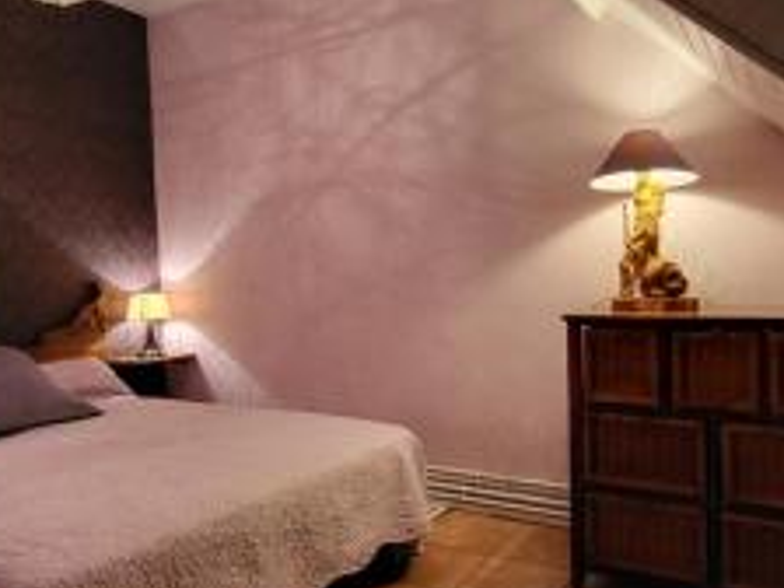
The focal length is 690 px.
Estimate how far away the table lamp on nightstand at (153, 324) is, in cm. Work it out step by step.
Endpoints: (148, 288), (148, 355)
True size ≈ 34.6 cm
Size in the image = 355 - 288 = 67 px
Distance = focal length · true size / size in the image = 690 · 34.6 / 67 = 356.3 cm
